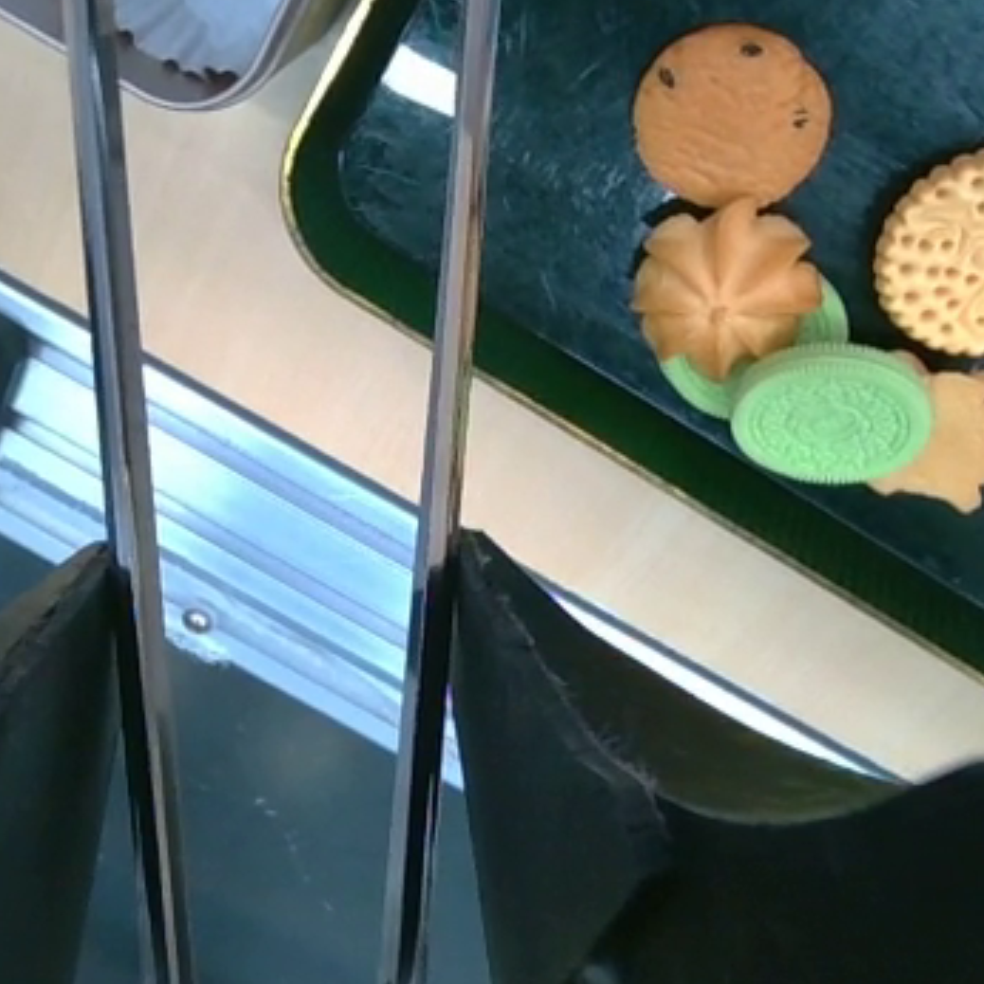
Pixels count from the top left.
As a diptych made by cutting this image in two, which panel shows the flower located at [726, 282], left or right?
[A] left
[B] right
[B] right
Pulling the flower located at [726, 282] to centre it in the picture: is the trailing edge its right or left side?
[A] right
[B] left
[A] right
